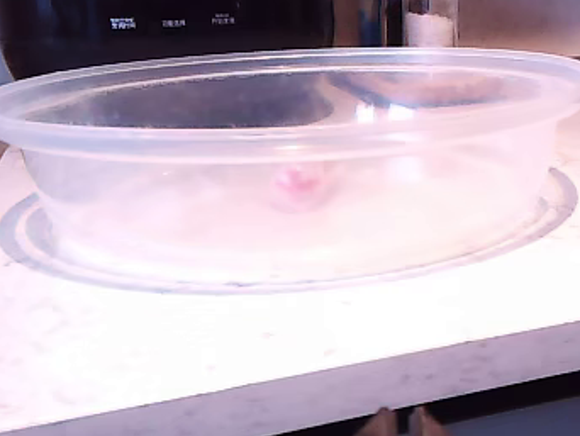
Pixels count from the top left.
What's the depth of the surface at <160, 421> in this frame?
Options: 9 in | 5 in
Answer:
9 in
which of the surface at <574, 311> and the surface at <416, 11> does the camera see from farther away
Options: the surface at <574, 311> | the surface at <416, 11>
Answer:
the surface at <416, 11>
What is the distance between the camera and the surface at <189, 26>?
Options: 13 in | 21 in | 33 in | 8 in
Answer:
21 in
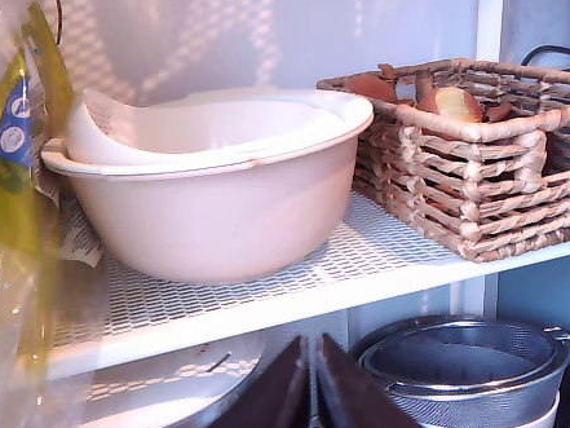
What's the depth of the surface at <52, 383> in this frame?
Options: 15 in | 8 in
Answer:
15 in
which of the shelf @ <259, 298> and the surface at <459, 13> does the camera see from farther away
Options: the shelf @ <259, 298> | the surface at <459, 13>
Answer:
the surface at <459, 13>
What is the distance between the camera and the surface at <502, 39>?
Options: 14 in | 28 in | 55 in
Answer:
28 in
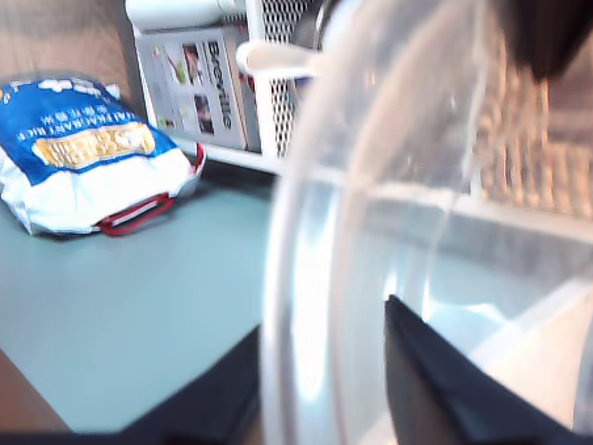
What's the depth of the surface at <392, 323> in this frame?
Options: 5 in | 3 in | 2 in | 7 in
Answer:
5 in
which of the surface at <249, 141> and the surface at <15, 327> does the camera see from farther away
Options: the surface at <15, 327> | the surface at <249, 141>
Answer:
the surface at <249, 141>
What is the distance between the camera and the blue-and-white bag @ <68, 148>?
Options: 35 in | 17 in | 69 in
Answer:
35 in
